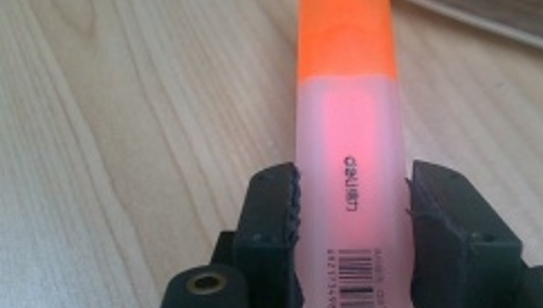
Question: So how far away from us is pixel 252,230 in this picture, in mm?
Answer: 71 millimetres

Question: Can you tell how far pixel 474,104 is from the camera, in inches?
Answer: 5.6 inches

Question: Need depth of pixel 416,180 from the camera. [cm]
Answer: 8.6 centimetres

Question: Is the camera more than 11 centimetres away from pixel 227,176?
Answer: Yes

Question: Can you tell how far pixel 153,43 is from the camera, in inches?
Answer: 6.4 inches

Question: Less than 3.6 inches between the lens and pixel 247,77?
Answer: No

